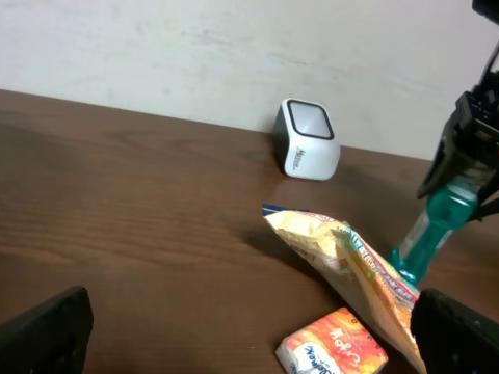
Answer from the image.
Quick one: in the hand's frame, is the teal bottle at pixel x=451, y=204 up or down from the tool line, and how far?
Move the gripper 7.3 cm down.
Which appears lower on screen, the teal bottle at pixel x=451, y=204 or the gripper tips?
The gripper tips are lower in the image.
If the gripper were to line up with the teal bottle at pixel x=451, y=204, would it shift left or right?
Should be right.
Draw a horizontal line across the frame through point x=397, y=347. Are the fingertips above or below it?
In the frame, the fingertips are above point x=397, y=347.
